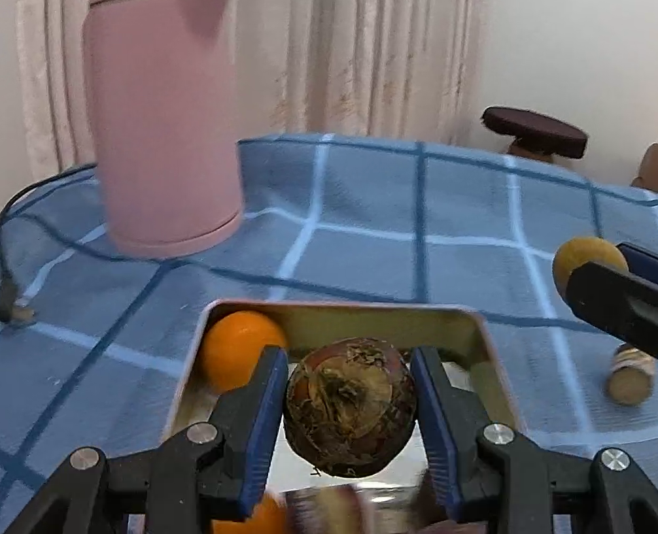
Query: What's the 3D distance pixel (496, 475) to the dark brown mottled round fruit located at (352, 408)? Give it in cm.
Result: 4.2 cm
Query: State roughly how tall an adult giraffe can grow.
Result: An adult giraffe can grow to about 5.5 metres tall.
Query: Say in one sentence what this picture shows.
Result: A black gripper holds a round, mottled brown object above a tray on a table covered with a blue cloth.
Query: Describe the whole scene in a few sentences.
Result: A two-fingered gripper grasps a round brown object over a shallow tray that also contains orange round items. The tray sits on a blue tablecloth, with a pink cylindrical container behind it and a cork-like item to the right. Pale curtains and a light wall fill the background.
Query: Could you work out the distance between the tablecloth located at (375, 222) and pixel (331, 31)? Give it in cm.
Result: 113.4 cm
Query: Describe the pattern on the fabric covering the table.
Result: It has a check pattern of crossing light and dark lines.
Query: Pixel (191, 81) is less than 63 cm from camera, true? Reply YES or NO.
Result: YES
